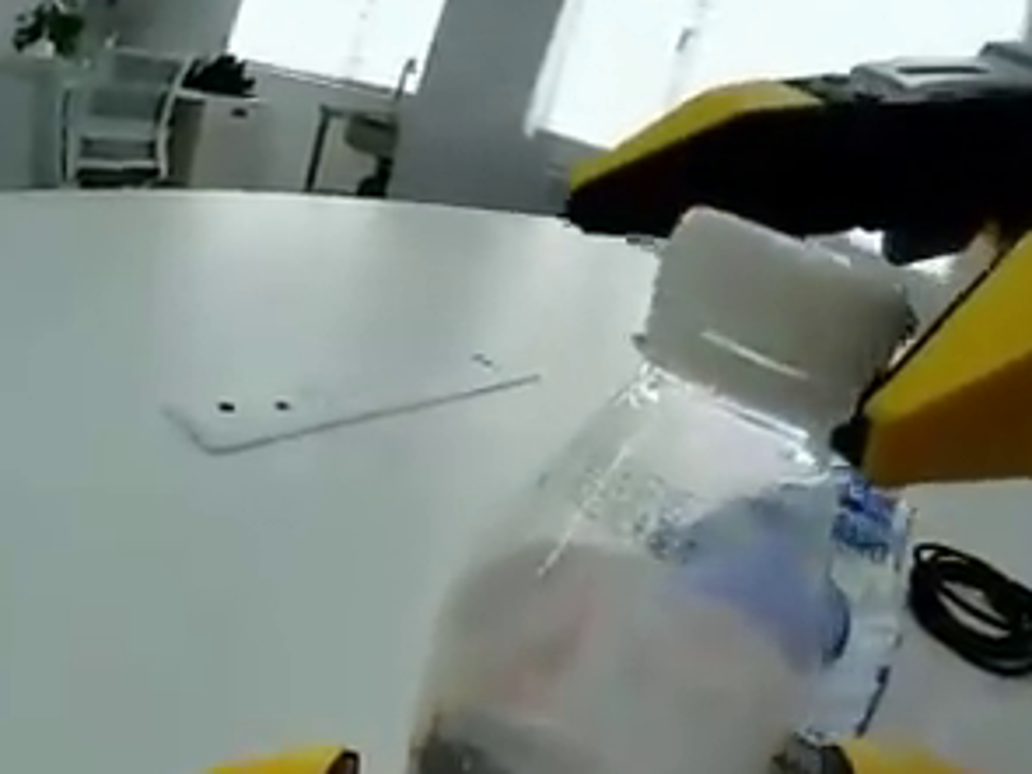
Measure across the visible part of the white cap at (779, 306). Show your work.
Physical size ≈ 1.9 cm
Opposite edges: (744, 400), (803, 243)
Apparent size = √((803 − 744)² + (400 − 243)²) = 168 px
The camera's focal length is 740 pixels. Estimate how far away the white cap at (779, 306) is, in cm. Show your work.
Distance from the camera = focal length × physical size / apparent size = 740 × 1.9 / 168 = 8.4 cm
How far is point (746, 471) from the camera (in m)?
0.086
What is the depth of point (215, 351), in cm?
41.8
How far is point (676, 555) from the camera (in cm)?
8.5
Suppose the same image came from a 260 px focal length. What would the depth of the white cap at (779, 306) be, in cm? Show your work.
Distance from the camera = focal length × physical size / apparent size = 260 × 1.9 / 168 = 2.9 cm
